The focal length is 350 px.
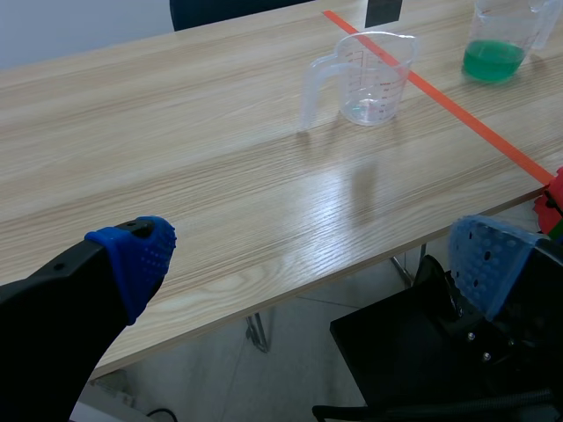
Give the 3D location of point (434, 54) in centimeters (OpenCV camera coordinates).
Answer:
(24.1, -26.4, 55.1)

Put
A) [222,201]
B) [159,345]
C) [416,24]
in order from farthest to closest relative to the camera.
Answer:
1. [416,24]
2. [222,201]
3. [159,345]

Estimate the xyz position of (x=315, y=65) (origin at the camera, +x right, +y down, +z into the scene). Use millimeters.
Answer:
(35, -175, 394)

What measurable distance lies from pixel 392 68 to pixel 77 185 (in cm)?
37.9

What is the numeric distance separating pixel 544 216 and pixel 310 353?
2.480ft

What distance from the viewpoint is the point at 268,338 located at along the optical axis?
101.9 centimetres

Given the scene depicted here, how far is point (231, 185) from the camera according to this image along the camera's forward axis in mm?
389

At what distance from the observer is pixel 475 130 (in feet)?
1.404

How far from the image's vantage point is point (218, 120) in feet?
1.536

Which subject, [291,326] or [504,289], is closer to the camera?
[504,289]

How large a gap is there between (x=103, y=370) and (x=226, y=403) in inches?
29.08

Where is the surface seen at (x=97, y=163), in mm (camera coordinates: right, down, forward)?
(-231, -67, 425)

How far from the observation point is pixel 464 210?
0.350 m

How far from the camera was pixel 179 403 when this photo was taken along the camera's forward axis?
36.33 inches

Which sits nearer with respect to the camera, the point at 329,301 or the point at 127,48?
the point at 127,48

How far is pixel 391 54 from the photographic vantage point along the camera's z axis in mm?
421

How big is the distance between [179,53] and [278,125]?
28.3 centimetres

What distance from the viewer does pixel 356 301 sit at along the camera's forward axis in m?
1.081

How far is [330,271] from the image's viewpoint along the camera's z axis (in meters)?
0.315

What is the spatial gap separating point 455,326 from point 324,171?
311mm

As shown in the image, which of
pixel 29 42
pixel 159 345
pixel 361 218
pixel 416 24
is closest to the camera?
pixel 159 345

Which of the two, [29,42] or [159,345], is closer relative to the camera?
[159,345]

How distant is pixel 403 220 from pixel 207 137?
0.263 m
